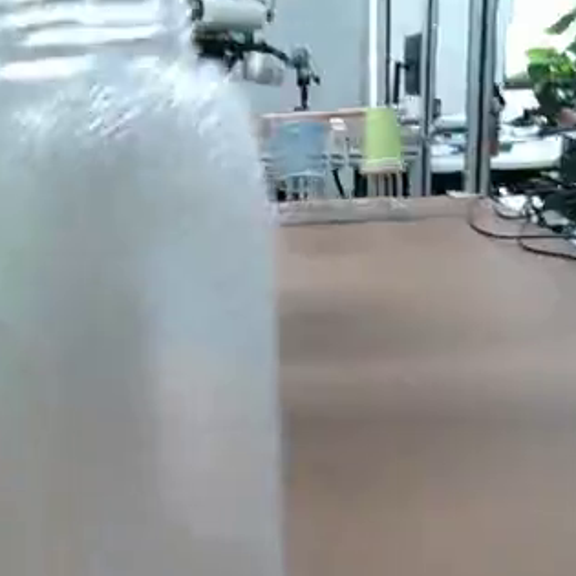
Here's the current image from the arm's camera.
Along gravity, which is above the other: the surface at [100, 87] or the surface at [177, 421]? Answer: surface at [100, 87]
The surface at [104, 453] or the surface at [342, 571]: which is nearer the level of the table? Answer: surface at [342, 571]
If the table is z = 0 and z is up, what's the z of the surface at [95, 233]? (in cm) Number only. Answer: 19.2
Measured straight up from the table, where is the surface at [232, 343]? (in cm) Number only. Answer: 16.2
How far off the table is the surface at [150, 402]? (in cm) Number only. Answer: 15.3
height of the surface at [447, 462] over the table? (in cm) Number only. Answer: 0.0
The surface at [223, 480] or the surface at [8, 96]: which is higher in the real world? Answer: surface at [8, 96]
